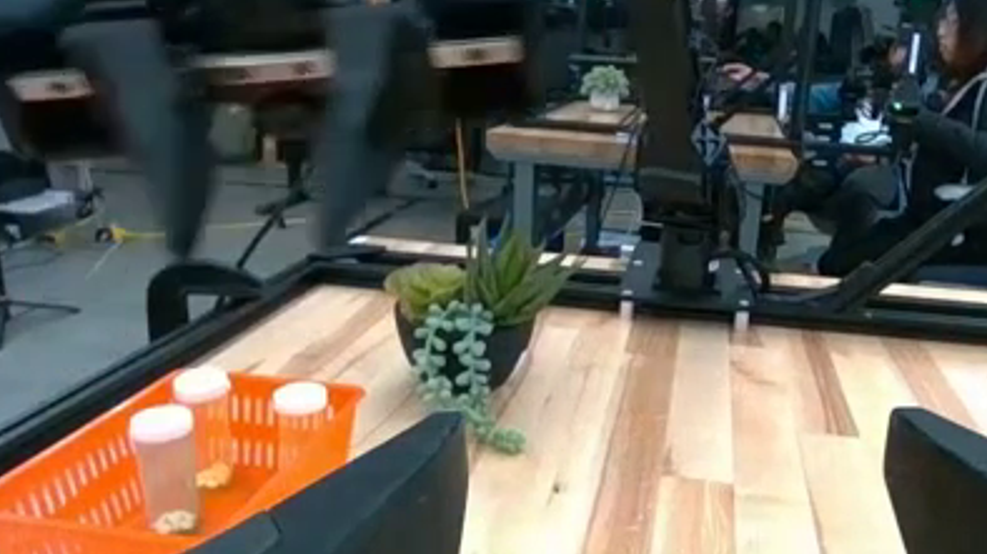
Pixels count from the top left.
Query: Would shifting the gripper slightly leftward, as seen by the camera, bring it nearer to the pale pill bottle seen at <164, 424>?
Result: Yes
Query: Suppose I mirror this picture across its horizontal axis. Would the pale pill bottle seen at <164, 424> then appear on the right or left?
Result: Left
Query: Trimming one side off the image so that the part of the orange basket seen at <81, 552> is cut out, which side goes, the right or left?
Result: Left
